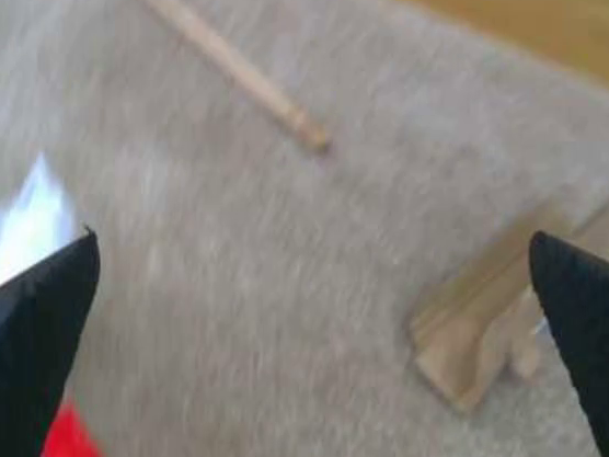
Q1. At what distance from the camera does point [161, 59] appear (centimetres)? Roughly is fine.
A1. Maybe 51 cm.

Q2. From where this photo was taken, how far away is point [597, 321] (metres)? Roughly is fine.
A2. Around 0.10 m.

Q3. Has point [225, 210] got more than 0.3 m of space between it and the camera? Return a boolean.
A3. True

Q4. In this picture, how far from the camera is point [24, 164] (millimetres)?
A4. About 417 mm from the camera.

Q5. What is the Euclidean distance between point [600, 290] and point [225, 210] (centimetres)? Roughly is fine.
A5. Around 35 cm, point to point.

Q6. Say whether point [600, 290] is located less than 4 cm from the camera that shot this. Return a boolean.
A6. False

